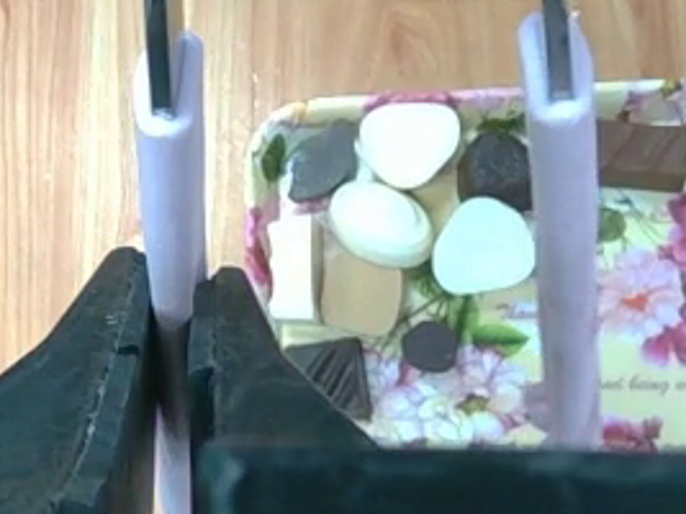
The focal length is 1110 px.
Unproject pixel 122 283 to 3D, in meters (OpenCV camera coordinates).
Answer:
(-0.027, 0.003, 0.135)

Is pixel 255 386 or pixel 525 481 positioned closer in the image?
pixel 525 481

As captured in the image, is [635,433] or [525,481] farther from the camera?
[635,433]

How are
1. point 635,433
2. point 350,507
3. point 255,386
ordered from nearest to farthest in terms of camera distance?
1. point 350,507
2. point 255,386
3. point 635,433

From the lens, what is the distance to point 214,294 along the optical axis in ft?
0.427

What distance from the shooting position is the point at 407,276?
1.290 ft

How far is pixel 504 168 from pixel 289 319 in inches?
3.54

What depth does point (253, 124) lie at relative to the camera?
0.410 metres

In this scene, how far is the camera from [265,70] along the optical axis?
1.354 feet

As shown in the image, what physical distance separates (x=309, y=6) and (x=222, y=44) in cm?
3.6

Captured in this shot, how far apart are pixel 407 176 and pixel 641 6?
0.112 m

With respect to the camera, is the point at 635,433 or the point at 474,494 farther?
the point at 635,433

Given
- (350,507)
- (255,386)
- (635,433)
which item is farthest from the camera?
(635,433)

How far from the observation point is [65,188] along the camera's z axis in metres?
0.409

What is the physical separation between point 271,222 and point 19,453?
0.308 meters

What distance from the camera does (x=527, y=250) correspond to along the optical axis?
381 mm

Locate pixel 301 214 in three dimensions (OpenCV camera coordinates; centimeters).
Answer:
(-1.6, -1.6, 39.6)

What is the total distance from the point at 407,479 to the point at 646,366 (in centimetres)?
36.3

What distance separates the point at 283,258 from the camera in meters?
0.378

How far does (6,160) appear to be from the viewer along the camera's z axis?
0.412 m

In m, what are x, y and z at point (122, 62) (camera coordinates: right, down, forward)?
(-0.086, -0.075, 0.416)

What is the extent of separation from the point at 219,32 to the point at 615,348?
0.182 metres

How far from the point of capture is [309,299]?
0.375 meters
